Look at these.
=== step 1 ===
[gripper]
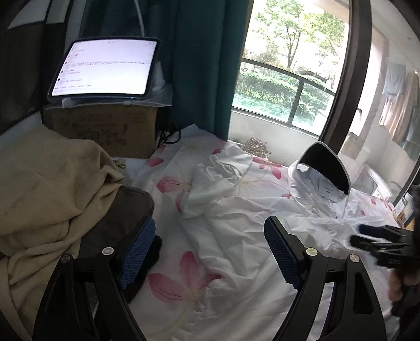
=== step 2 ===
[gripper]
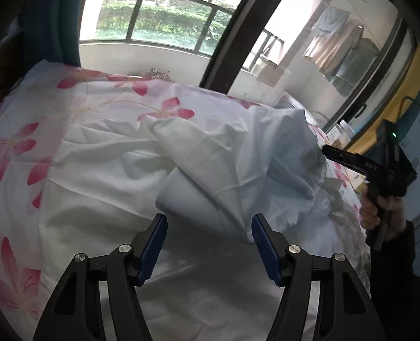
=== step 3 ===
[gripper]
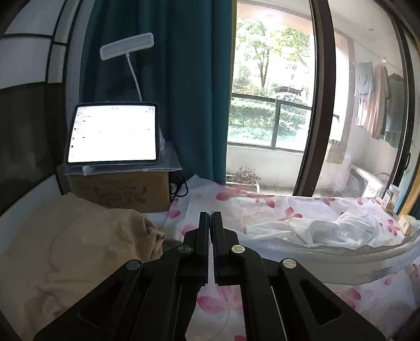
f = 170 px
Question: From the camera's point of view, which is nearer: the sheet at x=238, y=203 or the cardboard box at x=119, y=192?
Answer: The cardboard box

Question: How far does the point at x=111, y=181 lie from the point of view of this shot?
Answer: 33.5cm

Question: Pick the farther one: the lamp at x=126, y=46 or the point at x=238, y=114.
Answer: The point at x=238, y=114

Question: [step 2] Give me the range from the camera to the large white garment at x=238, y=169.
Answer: 15.2cm

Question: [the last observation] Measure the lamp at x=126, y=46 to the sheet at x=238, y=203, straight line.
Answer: 56.0cm

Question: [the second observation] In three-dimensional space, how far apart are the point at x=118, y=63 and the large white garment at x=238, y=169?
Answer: 174.7cm

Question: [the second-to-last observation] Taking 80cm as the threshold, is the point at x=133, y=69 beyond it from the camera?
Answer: Yes

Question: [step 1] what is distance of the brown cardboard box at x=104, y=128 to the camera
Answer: 28.5cm

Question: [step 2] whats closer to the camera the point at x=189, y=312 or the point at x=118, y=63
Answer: The point at x=189, y=312

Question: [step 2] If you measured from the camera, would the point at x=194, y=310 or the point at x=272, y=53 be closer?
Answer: The point at x=194, y=310

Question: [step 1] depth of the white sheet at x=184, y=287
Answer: 16.4cm

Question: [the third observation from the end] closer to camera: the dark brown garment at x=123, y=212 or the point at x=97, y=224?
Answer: The point at x=97, y=224

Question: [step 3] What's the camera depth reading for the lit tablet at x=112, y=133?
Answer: 34.7cm

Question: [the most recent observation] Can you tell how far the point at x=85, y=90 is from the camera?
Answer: 36.5cm

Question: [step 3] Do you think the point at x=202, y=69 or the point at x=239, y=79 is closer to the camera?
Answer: The point at x=202, y=69

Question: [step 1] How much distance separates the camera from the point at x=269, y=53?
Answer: 140.3cm

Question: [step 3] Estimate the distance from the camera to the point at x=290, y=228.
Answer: 36.0cm

